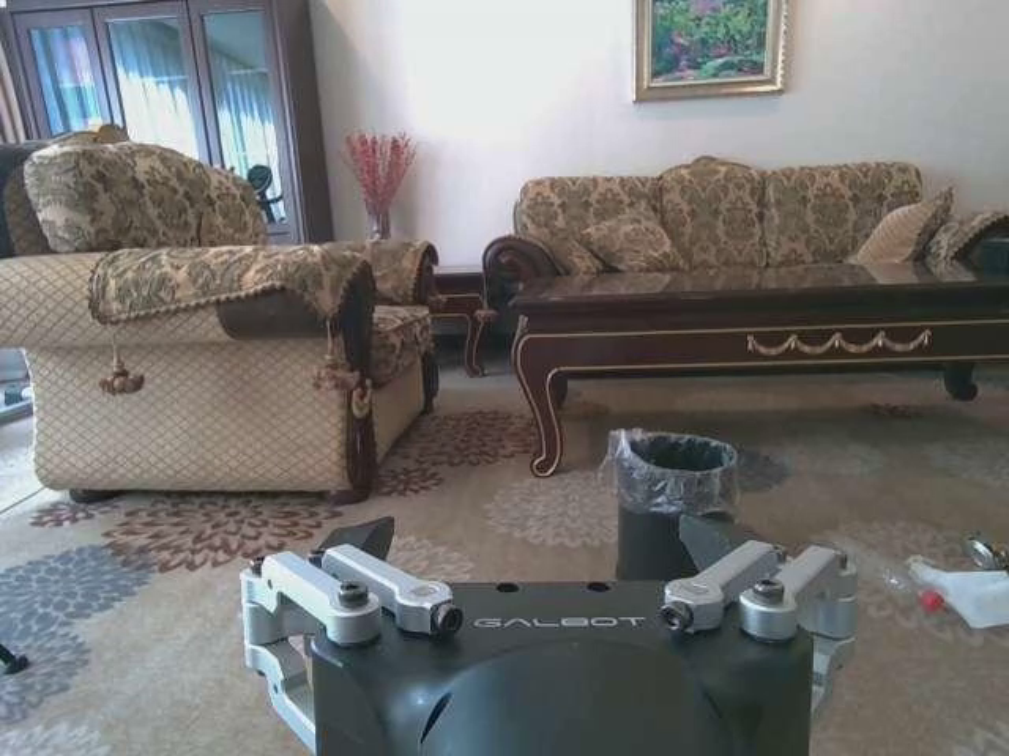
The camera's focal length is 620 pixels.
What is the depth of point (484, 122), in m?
3.495
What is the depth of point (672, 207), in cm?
325.0
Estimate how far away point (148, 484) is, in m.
1.643
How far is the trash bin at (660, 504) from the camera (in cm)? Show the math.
Real size ≈ 20.5 cm
Edges: (618, 504), (735, 504)
Size in the image = 735 - 618 = 117 px
Depth = focal length × real size / size in the image = 620 × 20.5 / 117 = 108.6 cm
